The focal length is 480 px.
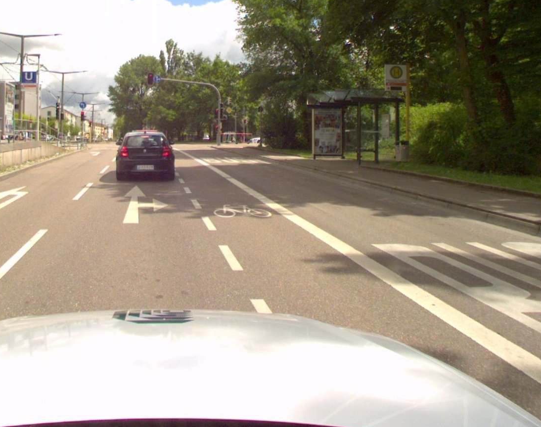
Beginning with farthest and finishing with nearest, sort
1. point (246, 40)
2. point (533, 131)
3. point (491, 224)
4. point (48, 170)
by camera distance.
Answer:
point (246, 40)
point (533, 131)
point (48, 170)
point (491, 224)

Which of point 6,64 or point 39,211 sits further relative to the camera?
point 6,64

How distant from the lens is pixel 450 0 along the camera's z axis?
14.4 metres

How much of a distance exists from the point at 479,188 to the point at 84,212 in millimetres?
8479

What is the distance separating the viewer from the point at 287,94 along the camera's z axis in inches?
1020

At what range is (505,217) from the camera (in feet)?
28.3

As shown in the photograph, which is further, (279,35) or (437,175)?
(279,35)

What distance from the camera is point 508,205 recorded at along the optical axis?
9.45 metres

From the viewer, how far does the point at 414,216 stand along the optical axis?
908 centimetres

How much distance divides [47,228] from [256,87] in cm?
2101

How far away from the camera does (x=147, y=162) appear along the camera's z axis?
42.2 ft

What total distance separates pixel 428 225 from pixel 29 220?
20.5ft

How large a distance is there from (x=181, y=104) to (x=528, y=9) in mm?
63668

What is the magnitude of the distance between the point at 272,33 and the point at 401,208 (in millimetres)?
19139

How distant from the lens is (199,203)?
9602 mm

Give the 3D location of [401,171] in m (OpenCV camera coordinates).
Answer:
(3.62, -1.31, 15.48)

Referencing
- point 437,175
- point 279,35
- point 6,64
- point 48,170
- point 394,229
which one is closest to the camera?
point 394,229

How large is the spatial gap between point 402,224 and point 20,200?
23.5ft

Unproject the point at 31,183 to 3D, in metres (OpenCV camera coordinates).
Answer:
(-6.61, -0.71, 12.31)

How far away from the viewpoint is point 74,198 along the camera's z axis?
976 cm

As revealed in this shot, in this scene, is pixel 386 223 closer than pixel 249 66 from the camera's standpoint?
Yes

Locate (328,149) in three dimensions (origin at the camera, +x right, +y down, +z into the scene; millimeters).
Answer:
(2379, -2830, 22429)

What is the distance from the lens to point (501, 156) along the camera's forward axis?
15.9 m
